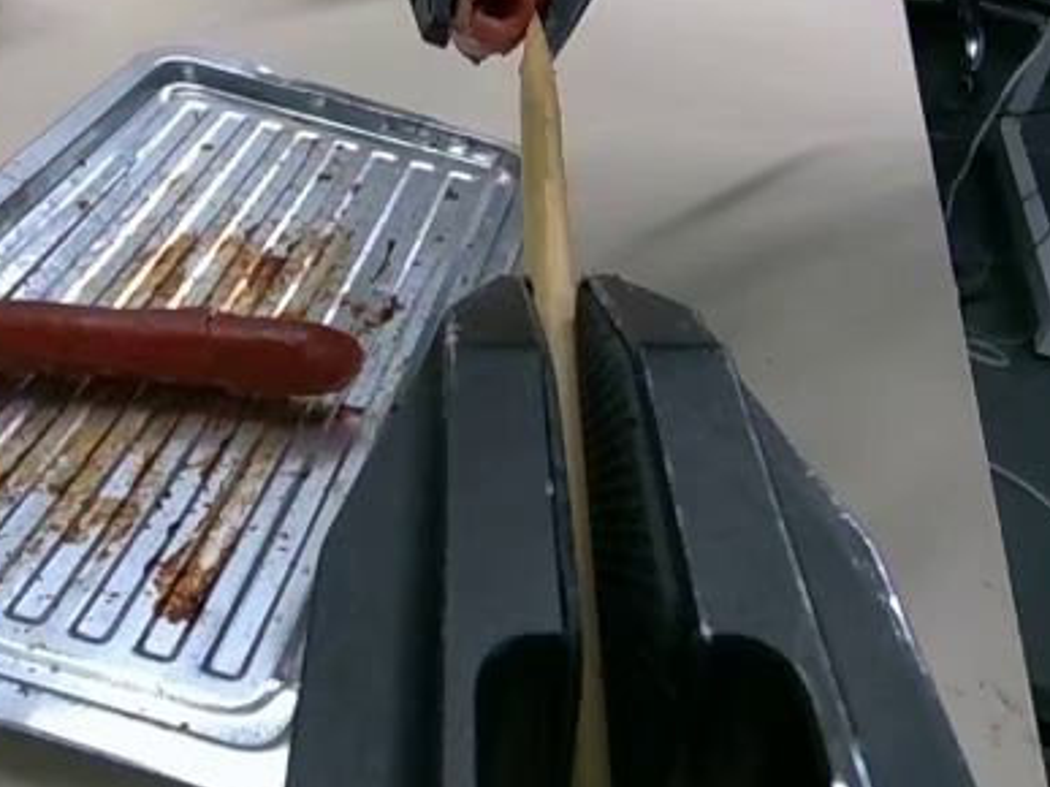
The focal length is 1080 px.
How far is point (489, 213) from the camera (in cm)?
32.1
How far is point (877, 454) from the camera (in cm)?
25.9
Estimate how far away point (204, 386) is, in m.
0.241
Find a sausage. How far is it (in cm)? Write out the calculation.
Location: (175, 346)
Opposite edges: (146, 378), (152, 311)
Size in the image = √((152 - 146)² + (378 - 311)²) = 67 px
Real size ≈ 1.5 cm
Distance = focal length × real size / size in the image = 1080 × 1.5 / 67 = 24.2 cm
